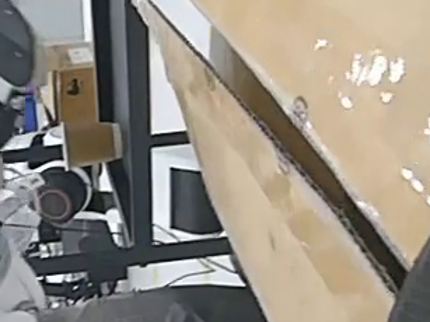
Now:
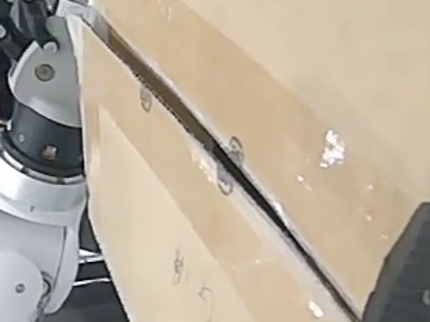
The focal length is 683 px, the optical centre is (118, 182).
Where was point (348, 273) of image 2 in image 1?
out of view
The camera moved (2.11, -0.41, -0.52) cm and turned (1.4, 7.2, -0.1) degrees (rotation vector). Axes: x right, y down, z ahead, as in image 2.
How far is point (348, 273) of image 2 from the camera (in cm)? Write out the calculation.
In image 1: out of view, so can't triangulate
Depth by eye ≈ 13.5 cm
